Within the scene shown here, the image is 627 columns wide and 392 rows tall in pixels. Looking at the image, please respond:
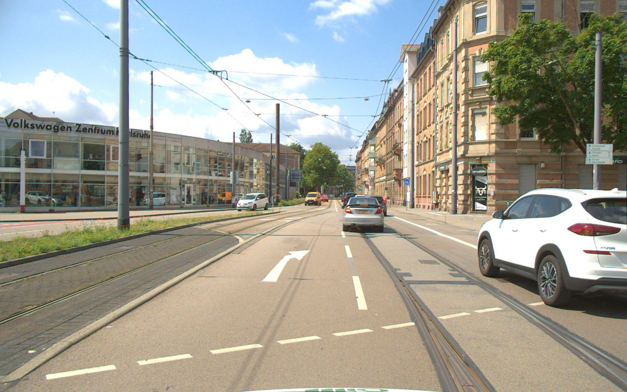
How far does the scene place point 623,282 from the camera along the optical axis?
6481mm

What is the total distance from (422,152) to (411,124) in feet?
12.4

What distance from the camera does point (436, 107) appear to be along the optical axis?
47.7m

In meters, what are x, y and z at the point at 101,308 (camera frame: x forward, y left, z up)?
(7.22, 2.97, -1.51)

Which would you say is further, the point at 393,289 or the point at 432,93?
the point at 432,93

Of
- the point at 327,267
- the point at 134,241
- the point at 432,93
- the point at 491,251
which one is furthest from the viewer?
the point at 432,93

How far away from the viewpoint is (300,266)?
452 inches

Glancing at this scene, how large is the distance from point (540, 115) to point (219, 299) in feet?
82.7

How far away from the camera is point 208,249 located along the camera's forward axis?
588 inches

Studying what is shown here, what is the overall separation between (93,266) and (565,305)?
916cm

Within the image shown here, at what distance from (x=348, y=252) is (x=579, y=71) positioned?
16.5 meters

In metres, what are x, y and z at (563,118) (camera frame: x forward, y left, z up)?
(28.69, -13.33, 3.88)

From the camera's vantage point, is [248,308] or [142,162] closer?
[248,308]

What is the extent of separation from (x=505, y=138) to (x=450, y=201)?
7.33 metres

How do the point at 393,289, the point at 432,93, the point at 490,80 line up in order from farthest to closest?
the point at 432,93
the point at 490,80
the point at 393,289

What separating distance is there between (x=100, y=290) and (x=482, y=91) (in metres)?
32.6

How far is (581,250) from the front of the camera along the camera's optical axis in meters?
6.89

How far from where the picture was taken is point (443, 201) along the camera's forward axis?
4467 centimetres

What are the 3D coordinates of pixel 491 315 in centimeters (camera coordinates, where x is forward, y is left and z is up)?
(699, -229, -155)

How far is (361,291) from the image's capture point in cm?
872

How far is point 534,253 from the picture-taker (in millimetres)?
8296

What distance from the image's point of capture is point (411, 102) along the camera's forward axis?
188 feet

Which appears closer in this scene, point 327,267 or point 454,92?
point 327,267
